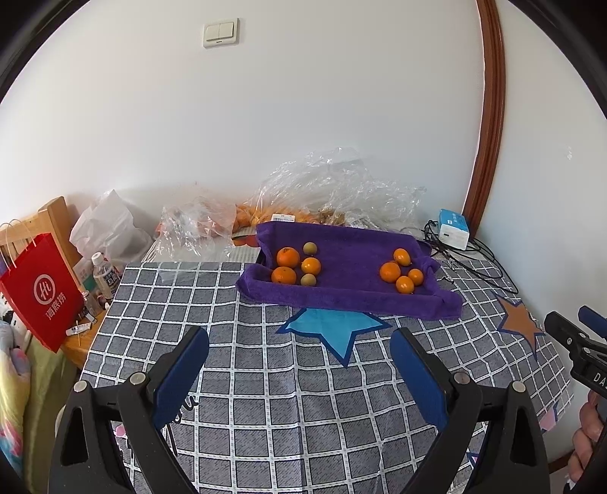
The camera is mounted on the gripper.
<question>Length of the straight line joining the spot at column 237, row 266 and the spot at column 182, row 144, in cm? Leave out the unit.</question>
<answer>38.2</answer>
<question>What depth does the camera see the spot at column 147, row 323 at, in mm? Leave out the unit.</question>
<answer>307</answer>
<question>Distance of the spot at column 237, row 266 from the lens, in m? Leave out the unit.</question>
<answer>0.427</answer>
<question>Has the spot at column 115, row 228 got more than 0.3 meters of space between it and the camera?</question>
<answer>yes</answer>
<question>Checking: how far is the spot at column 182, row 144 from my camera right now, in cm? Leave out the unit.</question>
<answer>50.2</answer>
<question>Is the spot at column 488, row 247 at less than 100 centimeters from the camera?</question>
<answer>yes</answer>
